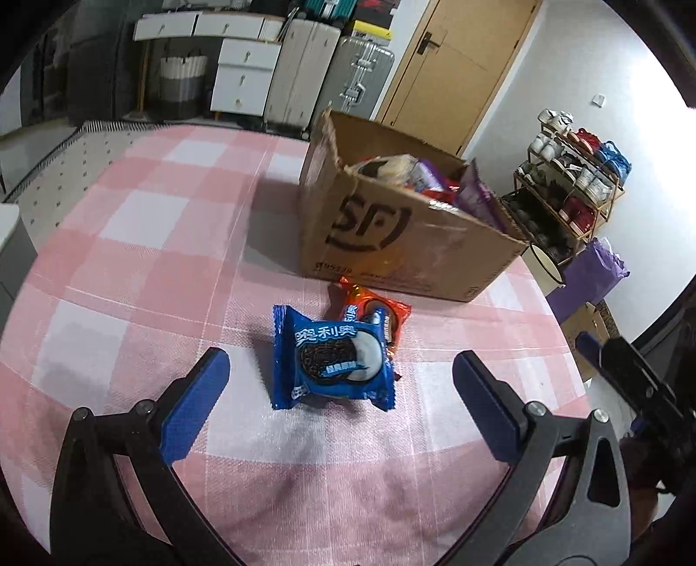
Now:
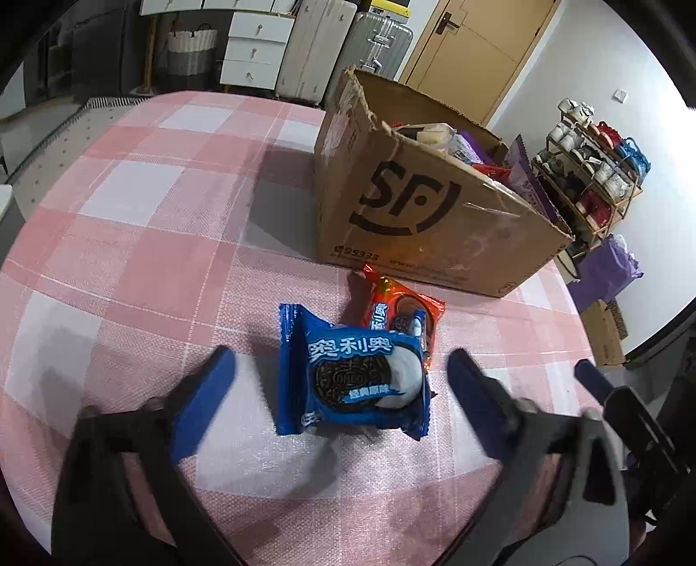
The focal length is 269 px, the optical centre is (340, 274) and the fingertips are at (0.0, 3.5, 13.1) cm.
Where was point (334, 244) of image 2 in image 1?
[315, 261]
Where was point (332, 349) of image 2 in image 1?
[312, 335]
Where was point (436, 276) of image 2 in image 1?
[404, 285]
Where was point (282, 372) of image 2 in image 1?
[276, 359]
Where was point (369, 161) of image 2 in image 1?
[336, 196]
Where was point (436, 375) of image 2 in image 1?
[404, 364]
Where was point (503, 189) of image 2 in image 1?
[448, 209]
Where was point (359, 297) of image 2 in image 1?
[337, 302]
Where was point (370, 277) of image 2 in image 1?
[346, 287]
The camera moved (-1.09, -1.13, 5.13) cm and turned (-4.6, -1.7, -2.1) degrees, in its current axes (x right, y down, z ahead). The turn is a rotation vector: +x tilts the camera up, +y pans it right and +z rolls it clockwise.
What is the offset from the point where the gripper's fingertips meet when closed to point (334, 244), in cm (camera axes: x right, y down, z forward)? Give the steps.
Same point in image 1: (315, 261)
Lens distortion: small
With the camera's turn undone = (315, 261) rotated by (4.6, 1.7, 2.1) degrees = (324, 239)
Shift in x = 324 − 334 = -10 px
Pixels from centre = 324 − 340 = -16 px
Depth = (focal length × move right − pixels from centre × move ahead) ÷ shift = (269 × (-1.09) − (-16) × 5.13) ÷ (-10) = (-293.21 − (-82.08)) ÷ (-10) = -211.13 ÷ (-10) = 21.1 cm
Right of the camera = (x − centre x) × depth ÷ focal length = (334 − 340) × 21.1 ÷ 269 = -0.5 cm
Down from the camera = (y − centre y) × depth ÷ focal length = (244 − 274) × 21.1 ÷ 269 = -2.4 cm
From the fingertips = (right, down, depth) − fingertips = (-0.5, -2.4, 21.1) − (0.0, 3.5, 13.1) = (-0.5, -5.9, 8.0) cm
Would the fingertips close on that exact spot? no
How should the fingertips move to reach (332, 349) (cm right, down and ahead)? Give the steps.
Same point in image 1: (312, 335)
Lens distortion: small
With the camera's turn undone = (312, 335) rotated by (4.6, 1.7, 2.1) degrees = (319, 312)
Shift in y = 312 − 349 = -37 px
Pixels from centre = 312 − 274 = 38 px
Depth = (focal length × move down − pixels from centre × move ahead) ÷ shift = (269 × (-1.13) − 38 × 5.13) ÷ (-37) = (-303.97 − 194.94) ÷ (-37) = -498.91 ÷ (-37) = 13.5 cm
Right of the camera = (x − centre x) × depth ÷ focal length = (332 − 340) × 13.5 ÷ 269 = -0.4 cm
Down from the camera = (y − centre y) × depth ÷ focal length = (349 − 274) × 13.5 ÷ 269 = 3.8 cm
From the fingertips = (right, down, depth) − fingertips = (-0.4, 3.8, 13.5) − (0.0, 3.5, 13.1) = (-0.4, 0.3, 0.4) cm
Would the fingertips close on that exact spot? yes
